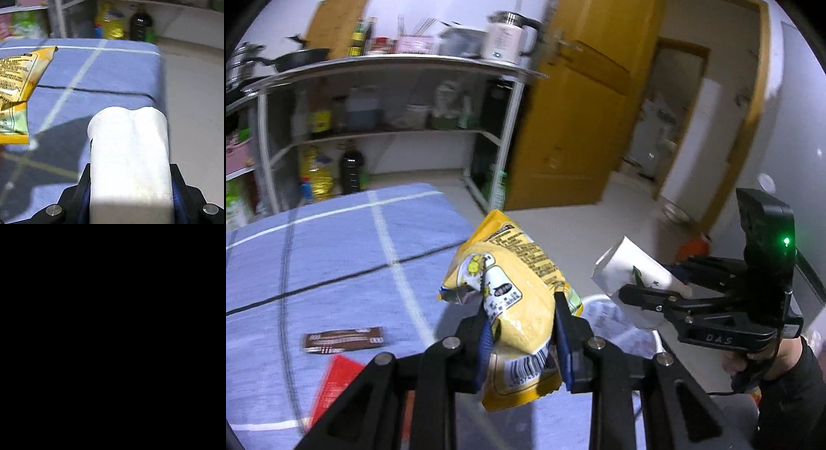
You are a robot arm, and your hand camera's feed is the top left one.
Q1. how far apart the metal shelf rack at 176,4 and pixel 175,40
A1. 356 mm

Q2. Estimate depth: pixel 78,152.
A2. 252 mm

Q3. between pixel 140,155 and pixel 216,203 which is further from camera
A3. pixel 216,203

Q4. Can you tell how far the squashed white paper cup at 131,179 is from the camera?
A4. 88 mm

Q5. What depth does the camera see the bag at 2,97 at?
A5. 137 mm

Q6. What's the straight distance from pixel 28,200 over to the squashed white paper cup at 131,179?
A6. 171 mm

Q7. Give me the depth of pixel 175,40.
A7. 1271 mm

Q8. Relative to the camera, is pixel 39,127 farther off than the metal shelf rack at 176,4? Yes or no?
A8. no

